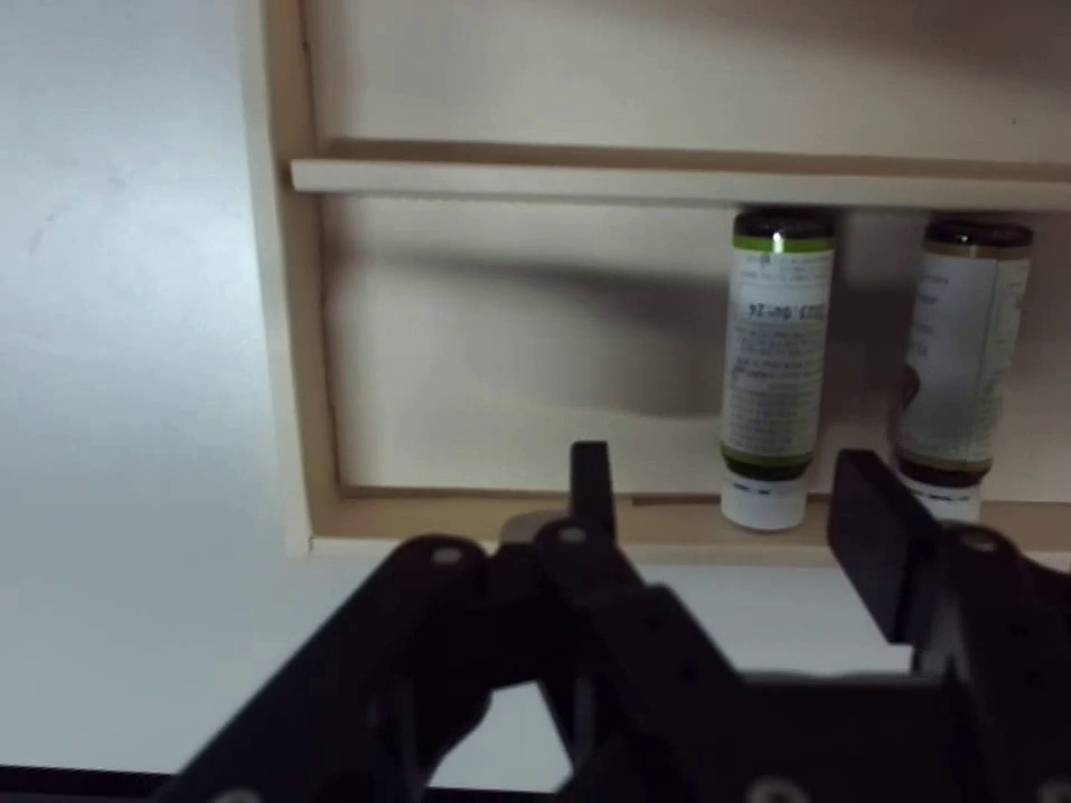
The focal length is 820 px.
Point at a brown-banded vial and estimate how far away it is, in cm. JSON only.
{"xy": [959, 356], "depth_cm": 19.8}
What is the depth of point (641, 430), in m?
0.222
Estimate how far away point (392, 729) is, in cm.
9.3
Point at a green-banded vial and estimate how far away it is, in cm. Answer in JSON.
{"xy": [778, 345], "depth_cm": 19.5}
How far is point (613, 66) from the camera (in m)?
0.191
